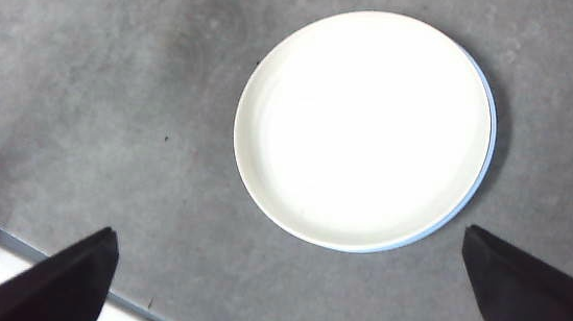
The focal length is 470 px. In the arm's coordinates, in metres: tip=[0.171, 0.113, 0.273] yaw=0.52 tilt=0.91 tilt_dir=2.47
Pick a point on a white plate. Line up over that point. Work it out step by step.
White plate: at (364, 129)
Where the gripper would land: (443, 317)
Gap right in the image ≈ -0.043 m
Gap up in the image ≈ 0.146 m
Image right, in the arm's axes = (cos(yaw), sin(yaw)) = (cos(0.52), sin(0.52)) = (0.868, 0.497)
Image up, in the arm's axes = (-sin(yaw), cos(yaw)) = (-0.497, 0.868)
Move = gap right × image right + gap up × image up = -0.043 × (0.868, 0.497) + 0.146 × (-0.497, 0.868) = (-0.110, 0.105) m
Target = tip + move = (0.171, 0.113) + (-0.110, 0.105) = (0.061, 0.218) m
Length of the move = √((-0.110)² + 0.105²) = 0.152 m
Lined up before moving (within 0.02 m)? 0.152 ≥ 0.02, so no
